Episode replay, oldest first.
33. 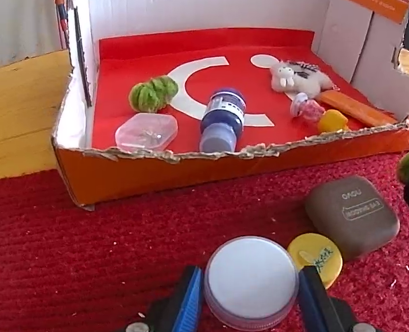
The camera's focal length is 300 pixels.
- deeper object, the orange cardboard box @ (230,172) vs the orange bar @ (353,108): The orange bar.
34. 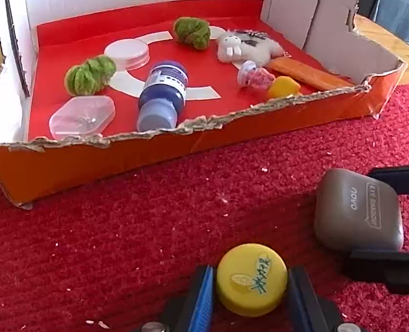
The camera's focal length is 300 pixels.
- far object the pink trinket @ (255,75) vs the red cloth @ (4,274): The pink trinket.
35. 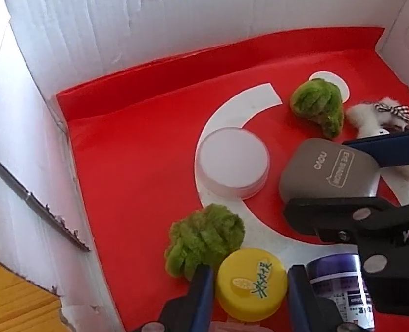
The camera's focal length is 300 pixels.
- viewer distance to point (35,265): 8.0 cm.
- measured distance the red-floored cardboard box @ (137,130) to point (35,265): 11.0 cm.
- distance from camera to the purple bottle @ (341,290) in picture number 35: 10.3 cm.
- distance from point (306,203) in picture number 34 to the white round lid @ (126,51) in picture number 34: 19.0 cm.
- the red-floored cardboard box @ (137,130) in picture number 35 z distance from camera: 17.6 cm.
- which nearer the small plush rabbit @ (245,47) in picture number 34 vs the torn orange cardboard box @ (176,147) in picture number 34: The torn orange cardboard box.
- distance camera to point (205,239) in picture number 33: 15.3 cm.
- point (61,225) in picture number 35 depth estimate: 11.5 cm.
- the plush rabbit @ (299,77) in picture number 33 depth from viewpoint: 26.1 cm.
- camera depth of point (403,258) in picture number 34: 9.5 cm.
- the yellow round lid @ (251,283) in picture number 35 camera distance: 10.7 cm.
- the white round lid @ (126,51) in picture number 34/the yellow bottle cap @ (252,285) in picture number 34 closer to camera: The yellow bottle cap.
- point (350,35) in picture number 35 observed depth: 20.6 cm.
